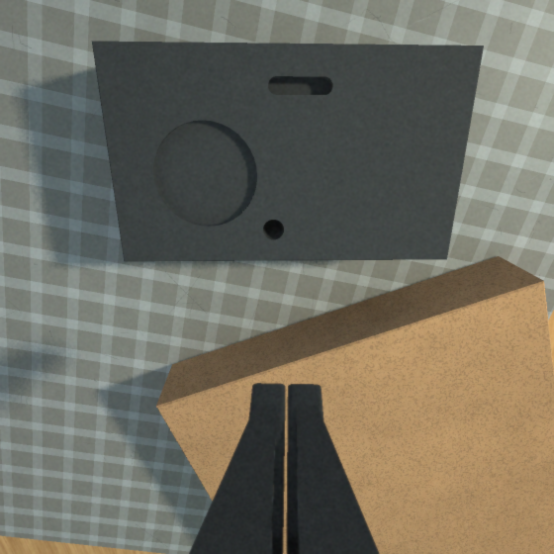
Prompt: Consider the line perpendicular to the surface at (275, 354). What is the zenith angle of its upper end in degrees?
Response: 90°.

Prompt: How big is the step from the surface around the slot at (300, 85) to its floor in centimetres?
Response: 0.6 cm.

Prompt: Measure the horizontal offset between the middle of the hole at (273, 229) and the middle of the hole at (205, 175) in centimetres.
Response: 3.4 cm.

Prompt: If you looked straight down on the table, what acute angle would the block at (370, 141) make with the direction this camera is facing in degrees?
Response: 85°.

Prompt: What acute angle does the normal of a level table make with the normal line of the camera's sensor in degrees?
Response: 21°.

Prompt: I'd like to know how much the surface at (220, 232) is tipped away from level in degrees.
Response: 0°.

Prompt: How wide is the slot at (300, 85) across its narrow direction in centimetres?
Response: 0.6 cm.

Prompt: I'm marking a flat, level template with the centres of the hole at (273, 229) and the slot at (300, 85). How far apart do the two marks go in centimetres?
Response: 5.3 cm.

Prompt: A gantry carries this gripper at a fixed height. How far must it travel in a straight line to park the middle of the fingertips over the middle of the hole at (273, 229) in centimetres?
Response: 3.6 cm.

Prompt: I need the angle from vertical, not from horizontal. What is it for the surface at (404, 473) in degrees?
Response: 90°.

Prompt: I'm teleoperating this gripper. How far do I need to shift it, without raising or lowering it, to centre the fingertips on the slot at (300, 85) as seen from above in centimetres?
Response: 8.8 cm.

